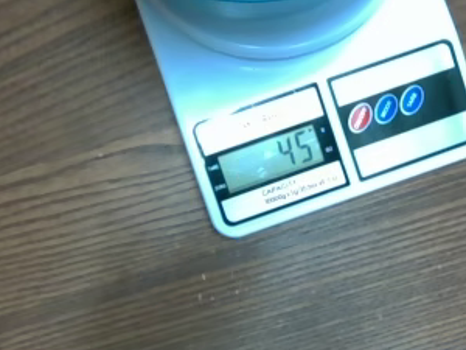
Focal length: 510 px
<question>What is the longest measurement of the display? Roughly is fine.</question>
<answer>5 centimetres</answer>
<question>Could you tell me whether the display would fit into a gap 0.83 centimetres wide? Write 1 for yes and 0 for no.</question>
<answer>0</answer>
